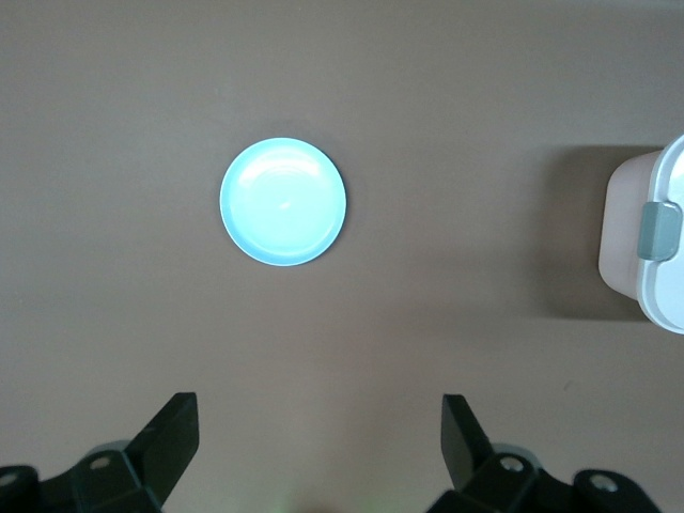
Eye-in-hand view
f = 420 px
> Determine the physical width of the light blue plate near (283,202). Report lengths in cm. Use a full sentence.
The width across the light blue plate near (283,202) works out to 18.7 cm.
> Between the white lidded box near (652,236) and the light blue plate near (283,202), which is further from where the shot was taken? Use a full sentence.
Of the light blue plate near (283,202) and the white lidded box near (652,236), the camera is farther from the light blue plate.
